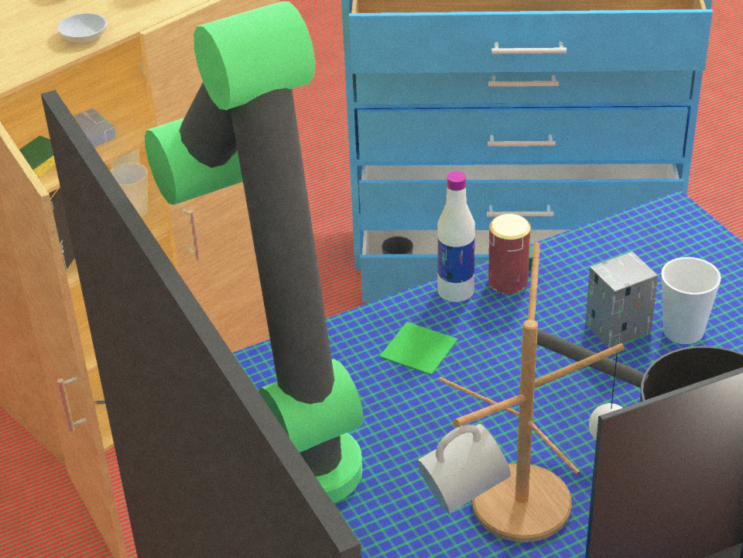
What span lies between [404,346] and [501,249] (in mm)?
222

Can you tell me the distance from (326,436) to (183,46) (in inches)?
41.68

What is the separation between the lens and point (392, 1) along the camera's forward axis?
124.21 inches

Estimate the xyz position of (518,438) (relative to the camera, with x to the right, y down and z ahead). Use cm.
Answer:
(19.8, 21.4, 194.0)

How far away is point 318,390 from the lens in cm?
195.0

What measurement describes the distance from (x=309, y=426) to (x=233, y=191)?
3.820 ft

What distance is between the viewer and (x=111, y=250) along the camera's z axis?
1.794 m

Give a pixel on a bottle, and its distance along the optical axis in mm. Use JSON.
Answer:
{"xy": [456, 242], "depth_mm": 2298}

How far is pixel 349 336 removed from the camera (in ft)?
7.605

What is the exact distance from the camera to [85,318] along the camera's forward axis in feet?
10.262

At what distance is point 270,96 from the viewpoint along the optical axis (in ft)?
5.642

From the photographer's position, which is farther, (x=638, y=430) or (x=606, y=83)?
(x=606, y=83)

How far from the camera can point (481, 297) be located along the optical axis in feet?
7.813

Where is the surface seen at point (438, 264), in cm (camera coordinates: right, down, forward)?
(10.9, -2.3, 235.5)

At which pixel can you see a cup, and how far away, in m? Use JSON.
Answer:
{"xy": [688, 297], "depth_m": 2.203}

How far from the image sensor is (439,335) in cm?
230.8

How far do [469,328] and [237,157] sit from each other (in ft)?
1.985

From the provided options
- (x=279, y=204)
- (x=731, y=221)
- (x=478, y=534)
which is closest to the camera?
(x=279, y=204)

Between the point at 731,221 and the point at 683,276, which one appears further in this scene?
the point at 731,221
